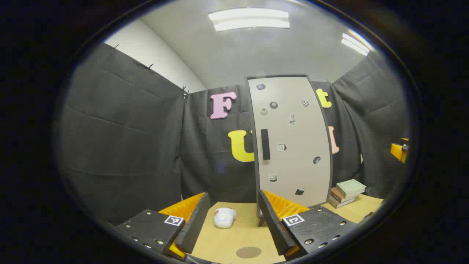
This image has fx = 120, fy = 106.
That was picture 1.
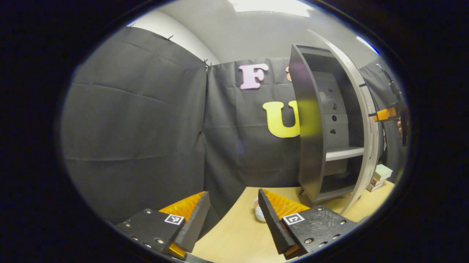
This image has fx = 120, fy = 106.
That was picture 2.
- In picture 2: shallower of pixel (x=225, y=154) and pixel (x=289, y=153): pixel (x=289, y=153)
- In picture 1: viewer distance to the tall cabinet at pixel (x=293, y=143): 467 millimeters
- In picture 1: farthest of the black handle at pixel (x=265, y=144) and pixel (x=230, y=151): pixel (x=230, y=151)
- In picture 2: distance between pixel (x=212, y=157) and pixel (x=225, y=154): 131 millimeters
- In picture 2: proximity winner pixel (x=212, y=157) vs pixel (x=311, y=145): pixel (x=311, y=145)
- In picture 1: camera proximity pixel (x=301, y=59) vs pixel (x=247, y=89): pixel (x=247, y=89)
